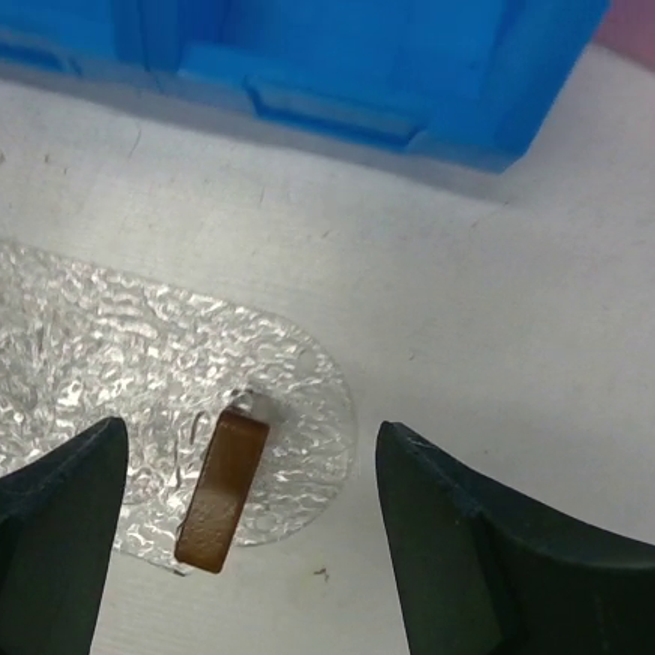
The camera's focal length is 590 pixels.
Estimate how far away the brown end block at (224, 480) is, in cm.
22.5
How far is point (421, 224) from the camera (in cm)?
28.2
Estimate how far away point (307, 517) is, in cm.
29.3
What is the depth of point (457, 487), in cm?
9.6
